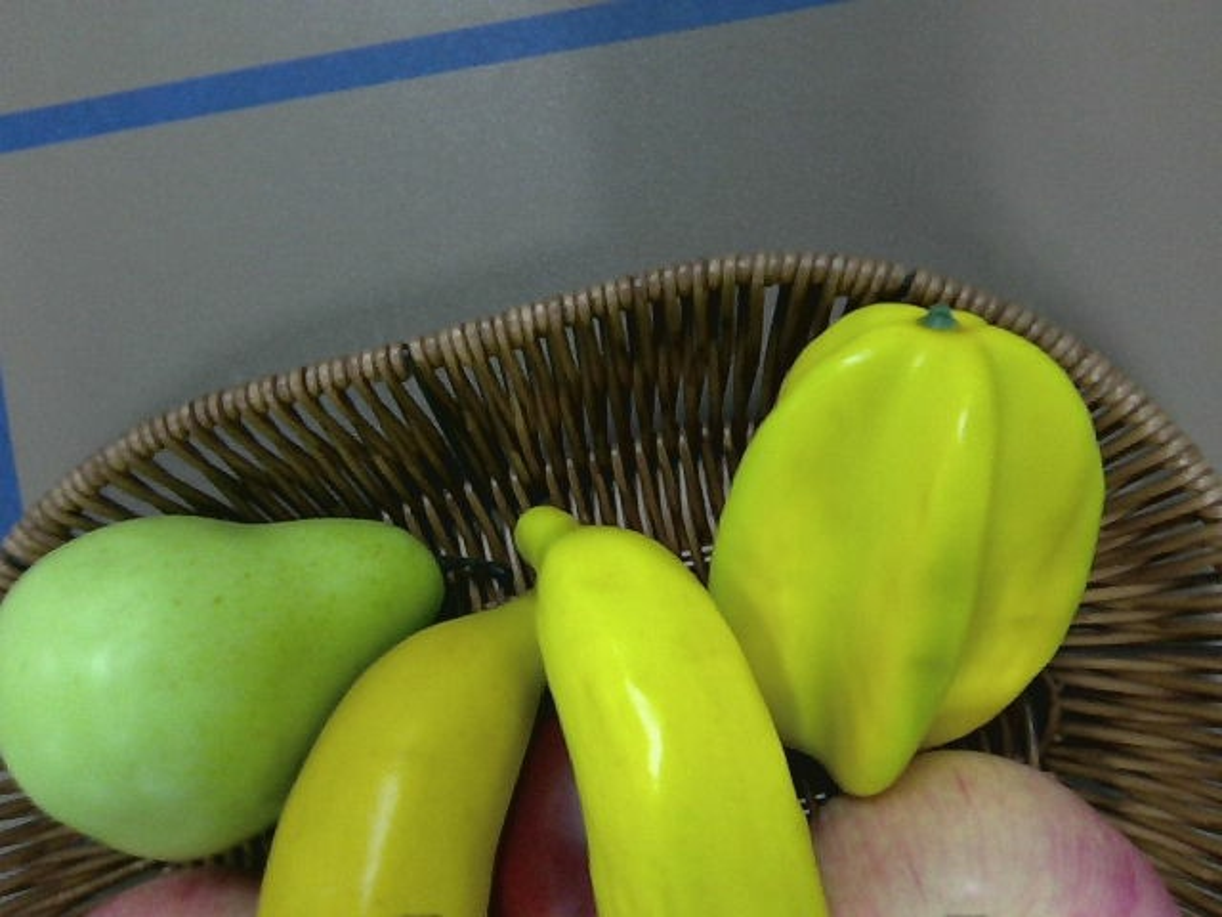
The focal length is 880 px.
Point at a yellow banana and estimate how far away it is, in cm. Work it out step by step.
Pixel: (388, 831)
Endpoints: (321, 735), (513, 784)
Size in the image = sqrt((513 - 321)**2 + (784 - 735)**2) = 198 px
True size ~ 3.8 cm
Distance = focal length * true size / size in the image = 880 * 3.8 / 198 = 16.9 cm
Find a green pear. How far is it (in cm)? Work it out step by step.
Pixel: (180, 650)
Endpoints: (222, 522), (222, 849)
Size in the image = 849 - 522 = 327 px
True size ~ 6.5 cm
Distance = focal length * true size / size in the image = 880 * 6.5 / 327 = 17.5 cm
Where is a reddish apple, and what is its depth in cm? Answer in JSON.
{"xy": [978, 831], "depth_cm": 16.1}
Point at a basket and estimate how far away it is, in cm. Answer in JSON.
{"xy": [613, 400], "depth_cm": 20.8}
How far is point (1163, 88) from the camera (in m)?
0.22
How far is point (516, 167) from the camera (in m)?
0.23
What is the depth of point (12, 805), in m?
0.21
